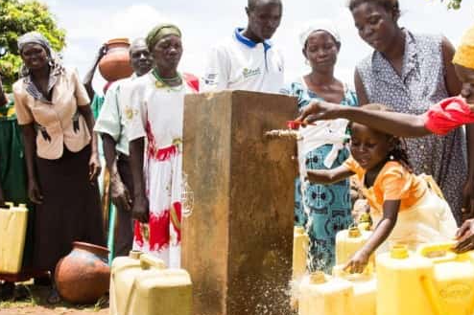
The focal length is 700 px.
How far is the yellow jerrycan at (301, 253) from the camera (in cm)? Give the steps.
Edges: (300, 227), (299, 280)
Real span ≈ 34.5 cm
Apparent span = √((300 - 299)² + (280 - 227)²) = 53 px
Depth = focal length × real span / apparent span = 700 × 34.5 / 53 = 455.7 cm
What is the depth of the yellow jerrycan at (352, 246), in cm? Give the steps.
Edges: (365, 224), (335, 260)
Real span ≈ 25.4 cm
Apparent span = √((365 - 335)² + (260 - 224)²) = 47 px
Depth = focal length × real span / apparent span = 700 × 25.4 / 47 = 378.3 cm
